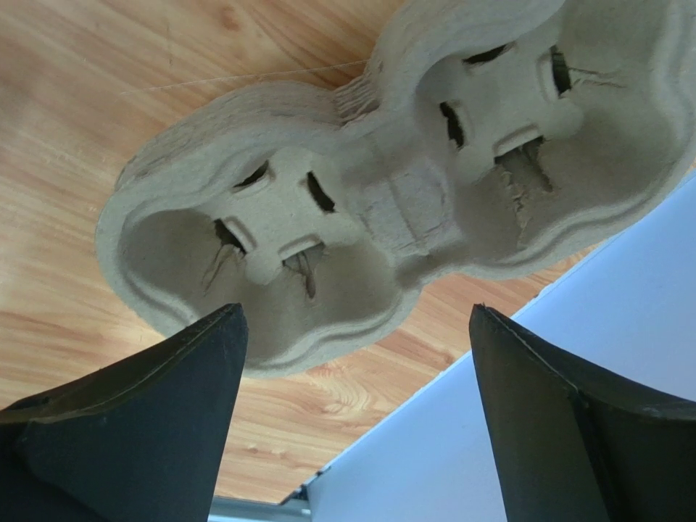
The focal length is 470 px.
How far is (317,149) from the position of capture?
0.489ft

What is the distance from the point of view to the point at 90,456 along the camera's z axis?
6.6 centimetres

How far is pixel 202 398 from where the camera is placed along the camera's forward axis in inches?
4.33

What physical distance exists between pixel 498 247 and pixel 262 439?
0.291 metres

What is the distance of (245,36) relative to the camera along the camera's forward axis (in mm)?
191

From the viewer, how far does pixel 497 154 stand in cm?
18.5

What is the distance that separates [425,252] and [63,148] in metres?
0.165

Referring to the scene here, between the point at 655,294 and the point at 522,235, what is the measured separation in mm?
198

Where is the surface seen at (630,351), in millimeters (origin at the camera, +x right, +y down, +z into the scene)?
(195, 62, 315)

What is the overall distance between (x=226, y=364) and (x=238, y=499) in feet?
1.336

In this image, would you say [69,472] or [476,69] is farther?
[476,69]

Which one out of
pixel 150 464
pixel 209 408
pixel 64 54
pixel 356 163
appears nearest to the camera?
pixel 150 464

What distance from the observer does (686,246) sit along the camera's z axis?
31.5 cm

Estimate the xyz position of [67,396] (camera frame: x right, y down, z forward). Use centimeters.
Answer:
(-4.5, 2.2, 7.6)

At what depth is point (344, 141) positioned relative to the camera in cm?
14.9

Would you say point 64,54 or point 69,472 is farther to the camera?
point 64,54

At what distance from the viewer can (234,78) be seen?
0.657ft
